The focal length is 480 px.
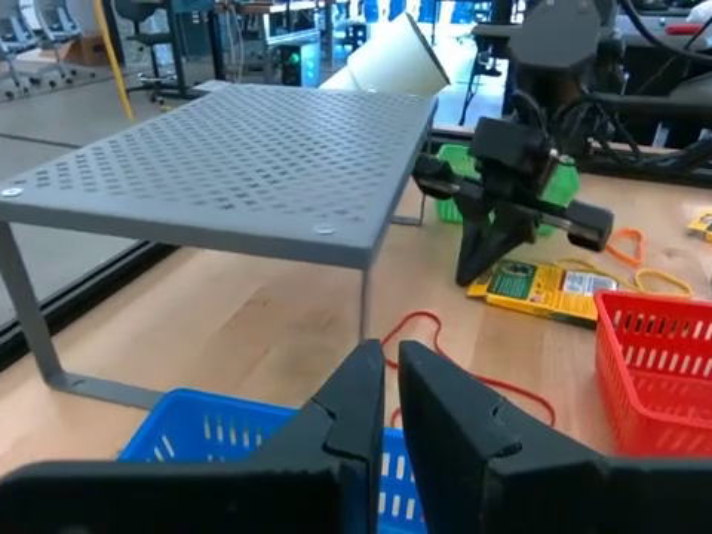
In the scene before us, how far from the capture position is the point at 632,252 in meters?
0.485

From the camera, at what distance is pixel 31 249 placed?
2068 mm

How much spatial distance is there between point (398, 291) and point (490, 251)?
86 mm

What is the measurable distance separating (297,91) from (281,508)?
488mm

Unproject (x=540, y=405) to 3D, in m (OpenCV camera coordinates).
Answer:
(0.119, 0.089, 0.309)

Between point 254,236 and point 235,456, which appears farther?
point 235,456

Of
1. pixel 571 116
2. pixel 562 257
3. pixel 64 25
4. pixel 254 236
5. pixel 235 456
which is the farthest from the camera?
pixel 64 25

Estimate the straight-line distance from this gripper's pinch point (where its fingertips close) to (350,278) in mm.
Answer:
329

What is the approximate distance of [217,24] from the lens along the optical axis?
419.1 cm

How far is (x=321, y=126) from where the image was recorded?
0.365 metres

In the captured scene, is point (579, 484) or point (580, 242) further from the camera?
point (580, 242)

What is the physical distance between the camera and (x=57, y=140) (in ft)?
10.986

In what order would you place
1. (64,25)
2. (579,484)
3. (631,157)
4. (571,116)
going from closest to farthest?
(579,484), (571,116), (631,157), (64,25)

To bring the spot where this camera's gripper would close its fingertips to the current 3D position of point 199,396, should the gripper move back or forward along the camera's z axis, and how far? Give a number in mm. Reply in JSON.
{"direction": "forward", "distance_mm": 121}

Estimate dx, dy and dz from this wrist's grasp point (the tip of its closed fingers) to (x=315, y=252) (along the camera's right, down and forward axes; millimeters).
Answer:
(-26, -26, 99)

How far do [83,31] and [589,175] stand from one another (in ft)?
17.176

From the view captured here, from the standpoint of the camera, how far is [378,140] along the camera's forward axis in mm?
337

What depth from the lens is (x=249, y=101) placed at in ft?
1.427

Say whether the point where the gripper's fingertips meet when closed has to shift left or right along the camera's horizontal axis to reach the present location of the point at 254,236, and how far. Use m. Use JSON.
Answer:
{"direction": "left", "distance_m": 0.053}

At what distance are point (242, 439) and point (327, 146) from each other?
19.4 cm

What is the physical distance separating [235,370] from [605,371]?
0.242m

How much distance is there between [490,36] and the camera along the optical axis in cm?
107.8

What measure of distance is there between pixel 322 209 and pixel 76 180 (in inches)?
5.65

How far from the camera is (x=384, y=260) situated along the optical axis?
0.466 m

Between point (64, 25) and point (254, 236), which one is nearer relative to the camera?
point (254, 236)

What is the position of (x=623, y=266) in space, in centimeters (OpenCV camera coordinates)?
(25.7, -0.1, 46.2)

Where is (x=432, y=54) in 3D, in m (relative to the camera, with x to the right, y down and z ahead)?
(0.091, -0.255, 0.577)
